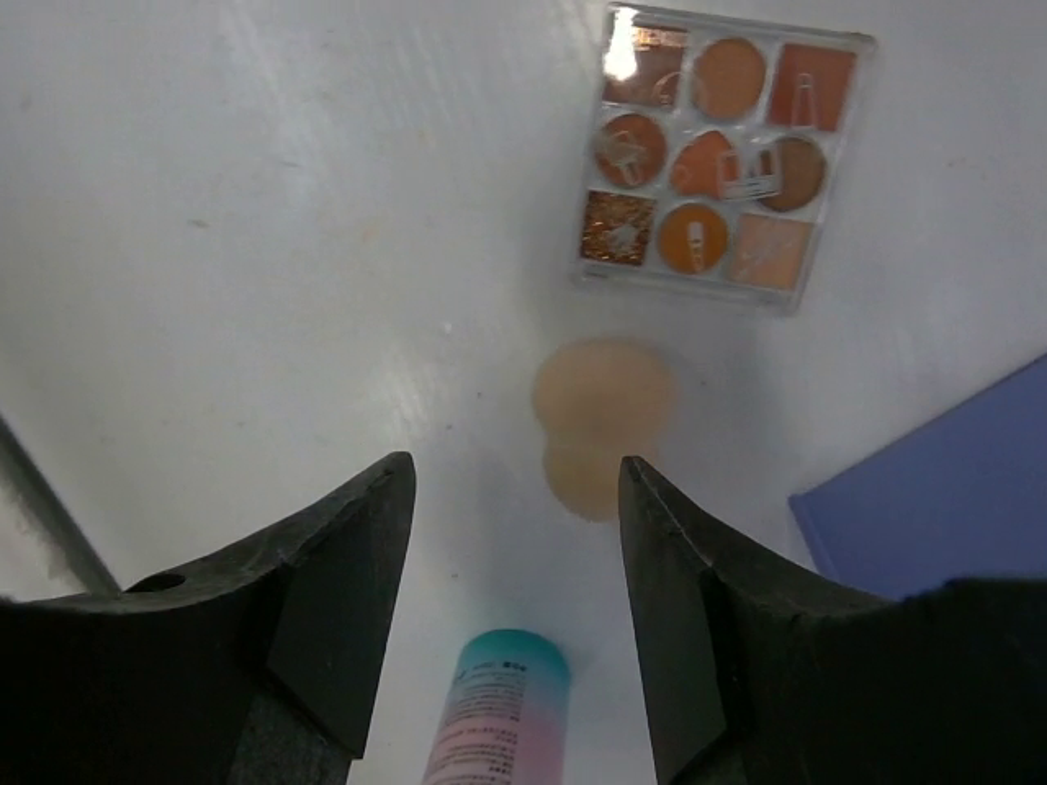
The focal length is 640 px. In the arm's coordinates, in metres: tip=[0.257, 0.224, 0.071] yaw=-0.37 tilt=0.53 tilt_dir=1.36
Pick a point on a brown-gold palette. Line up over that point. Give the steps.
Brown-gold palette: at (725, 118)
Where the gripper would land: (537, 385)
Gap right in the picture ~ 0.050 m
Gap up in the picture ~ 0.078 m
Picture right, in the arm's axes = (cos(yaw), sin(yaw)) = (cos(-0.37), sin(-0.37)) = (0.932, -0.362)
Picture up, in the arm's axes = (-sin(yaw), cos(yaw)) = (0.362, 0.932)
Move = gap right * picture right + gap up * picture up = 0.050 * (0.932, -0.362) + 0.078 * (0.362, 0.932) = (0.075, 0.055) m
Goal = tip + move = (0.257, 0.224) + (0.075, 0.055) = (0.332, 0.279) m
Length of the move = sqrt(0.075**2 + 0.055**2) = 0.093 m
Lined up before the move (within 0.02 m)? 0.093 >= 0.02, so no
